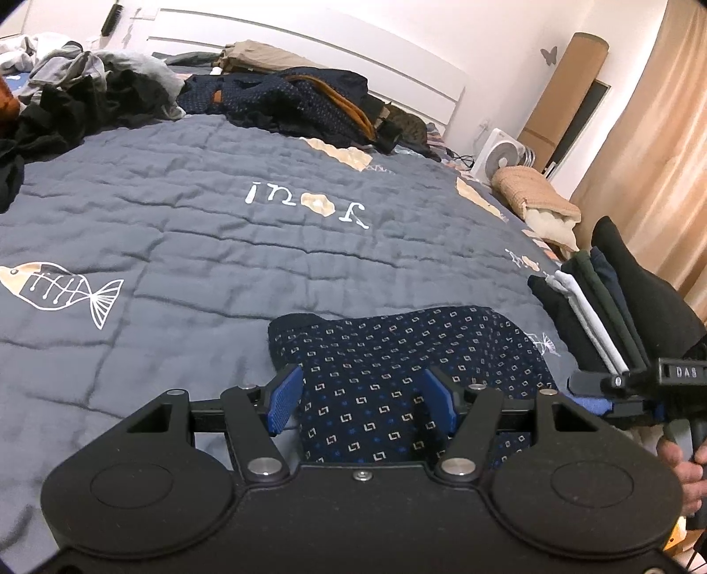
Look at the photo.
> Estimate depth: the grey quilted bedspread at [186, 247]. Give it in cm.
29.6 centimeters.
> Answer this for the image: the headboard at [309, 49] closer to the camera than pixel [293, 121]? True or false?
False.
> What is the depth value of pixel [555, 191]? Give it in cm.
154.6 centimeters.
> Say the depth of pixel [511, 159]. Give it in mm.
1679 millimeters.
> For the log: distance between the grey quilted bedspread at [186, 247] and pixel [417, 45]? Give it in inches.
69.2 inches.
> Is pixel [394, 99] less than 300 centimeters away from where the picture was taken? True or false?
True.
